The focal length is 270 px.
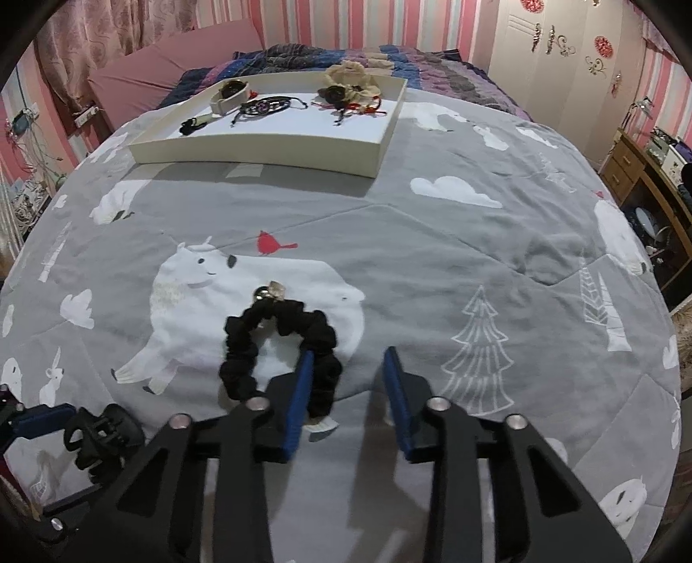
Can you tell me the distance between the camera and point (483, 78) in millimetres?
1285

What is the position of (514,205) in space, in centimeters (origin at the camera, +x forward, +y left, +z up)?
(20.0, -15.4, 7.2)

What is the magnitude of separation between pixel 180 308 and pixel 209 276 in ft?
0.095

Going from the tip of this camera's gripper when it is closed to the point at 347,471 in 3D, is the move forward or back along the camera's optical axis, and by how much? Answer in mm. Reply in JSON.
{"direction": "back", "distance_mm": 25}

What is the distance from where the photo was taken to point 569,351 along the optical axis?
130mm

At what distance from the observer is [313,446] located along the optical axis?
4.35 inches

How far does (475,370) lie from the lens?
128 millimetres

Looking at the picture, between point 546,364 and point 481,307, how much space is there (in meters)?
0.059

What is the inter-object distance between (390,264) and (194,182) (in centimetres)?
20.5

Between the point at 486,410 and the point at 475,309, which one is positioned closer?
the point at 486,410

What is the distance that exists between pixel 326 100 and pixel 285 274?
28.5 cm

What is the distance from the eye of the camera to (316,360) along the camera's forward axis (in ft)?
0.389

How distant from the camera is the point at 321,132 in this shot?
10.14 inches

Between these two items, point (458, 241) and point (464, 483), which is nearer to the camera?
point (464, 483)

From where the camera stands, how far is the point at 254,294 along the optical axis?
0.147 m

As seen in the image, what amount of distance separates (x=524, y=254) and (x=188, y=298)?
0.241 meters

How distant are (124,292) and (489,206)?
30.5cm

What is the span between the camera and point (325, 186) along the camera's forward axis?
20.6 centimetres

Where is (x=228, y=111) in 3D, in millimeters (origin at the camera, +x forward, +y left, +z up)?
(304, 175, 255)

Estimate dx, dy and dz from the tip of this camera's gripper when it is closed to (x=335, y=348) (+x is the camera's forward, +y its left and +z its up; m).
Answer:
(0.007, 0.007, 0.003)

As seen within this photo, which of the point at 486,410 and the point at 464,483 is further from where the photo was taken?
the point at 486,410

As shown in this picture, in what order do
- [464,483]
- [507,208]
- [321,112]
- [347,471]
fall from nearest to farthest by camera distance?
[464,483] → [347,471] → [507,208] → [321,112]

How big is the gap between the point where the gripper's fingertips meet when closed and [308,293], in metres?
0.047

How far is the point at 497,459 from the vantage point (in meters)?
0.061

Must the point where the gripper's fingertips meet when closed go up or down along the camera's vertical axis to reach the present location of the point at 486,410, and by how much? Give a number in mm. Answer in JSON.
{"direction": "down", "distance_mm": 30}

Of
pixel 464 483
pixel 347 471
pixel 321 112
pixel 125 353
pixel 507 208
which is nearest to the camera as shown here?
pixel 464 483

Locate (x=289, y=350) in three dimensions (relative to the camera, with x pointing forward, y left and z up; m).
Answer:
(0.134, 0.030, -0.034)
